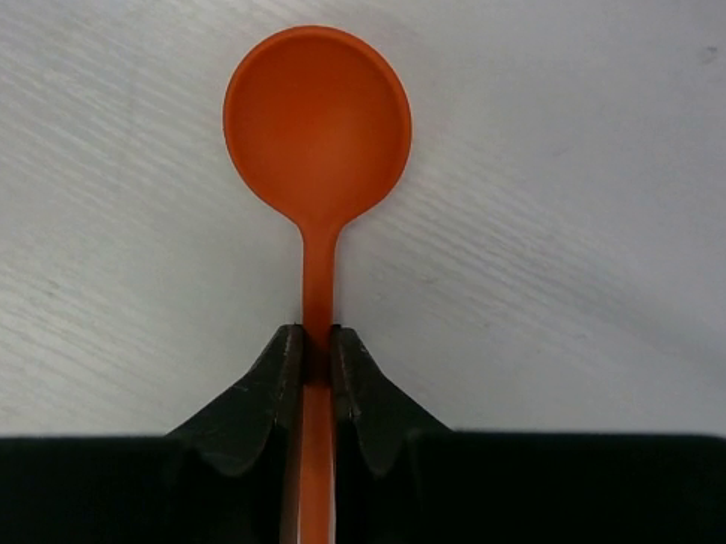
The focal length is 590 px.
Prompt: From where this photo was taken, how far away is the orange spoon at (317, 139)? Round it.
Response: From the lens, the orange spoon at (317, 139) is about 0.13 m away.

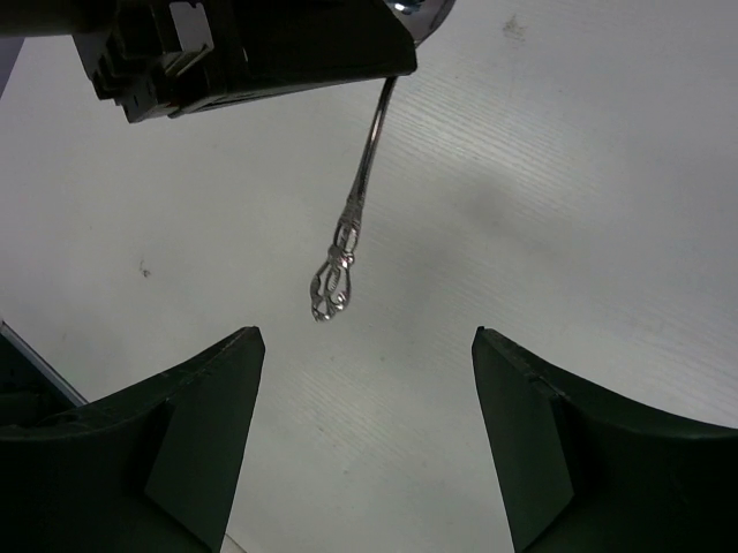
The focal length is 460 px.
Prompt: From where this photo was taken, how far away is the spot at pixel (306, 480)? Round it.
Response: From the lens, the spot at pixel (306, 480) is about 0.34 m away.

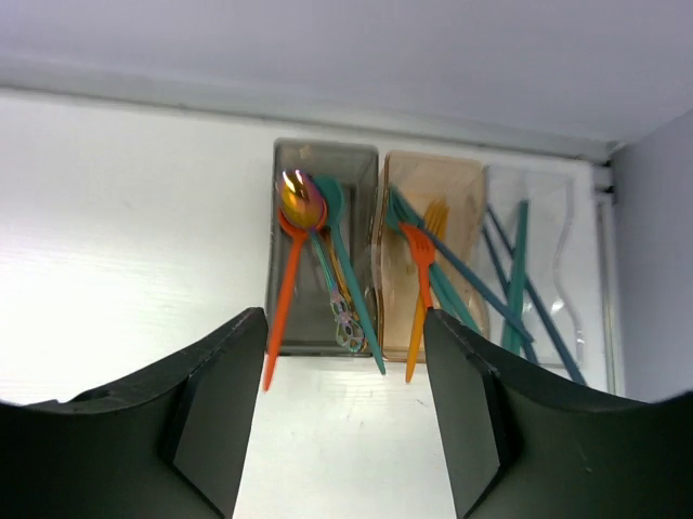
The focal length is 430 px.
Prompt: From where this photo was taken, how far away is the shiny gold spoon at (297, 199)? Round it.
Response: From the lens, the shiny gold spoon at (297, 199) is about 0.35 m away.

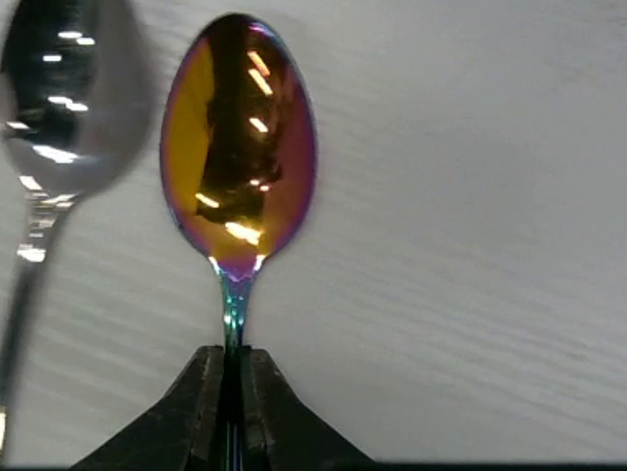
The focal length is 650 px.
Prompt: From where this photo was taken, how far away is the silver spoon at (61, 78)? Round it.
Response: From the lens, the silver spoon at (61, 78) is about 0.13 m away.

